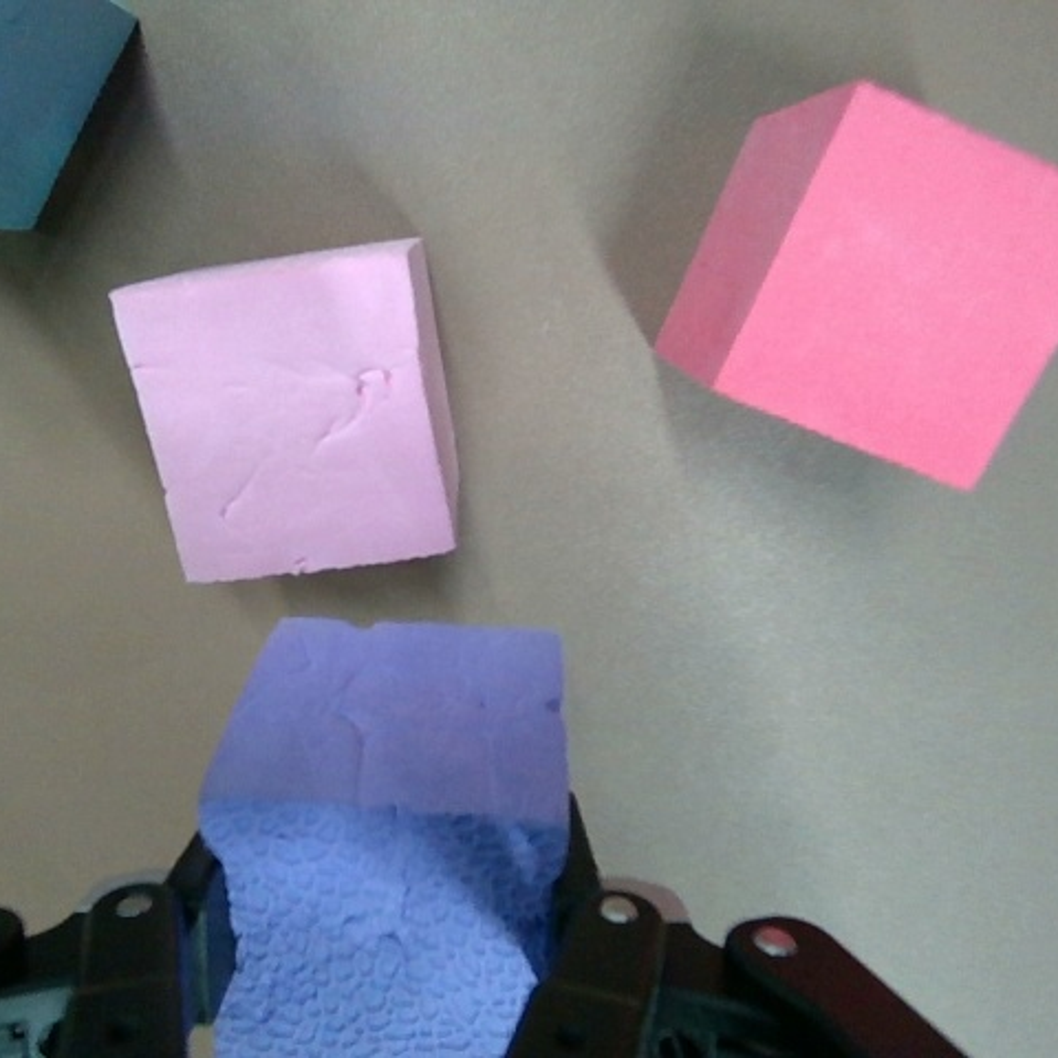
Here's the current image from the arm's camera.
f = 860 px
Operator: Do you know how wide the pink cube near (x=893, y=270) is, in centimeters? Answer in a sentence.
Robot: The pink cube near (x=893, y=270) has a width of 7.8 centimeters.
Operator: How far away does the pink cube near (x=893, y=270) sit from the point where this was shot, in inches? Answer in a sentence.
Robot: The estimated depth of the pink cube near (x=893, y=270) from the camera is 6.3 inches.
